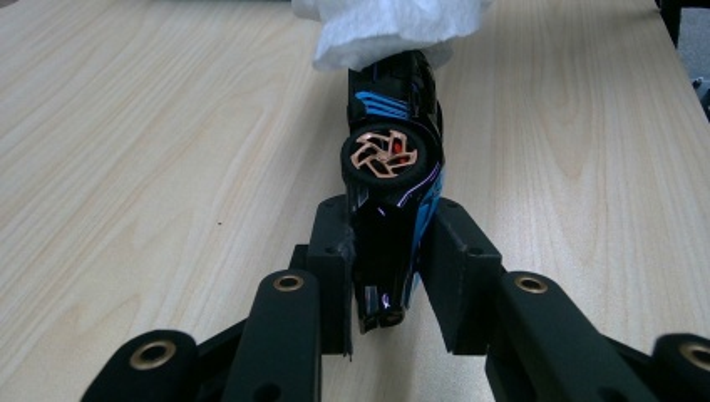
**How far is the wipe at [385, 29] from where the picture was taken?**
9.1 centimeters

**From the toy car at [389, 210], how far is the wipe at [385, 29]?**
4.8 centimeters

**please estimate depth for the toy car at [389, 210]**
7.4 centimeters

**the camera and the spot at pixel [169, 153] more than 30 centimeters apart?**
no

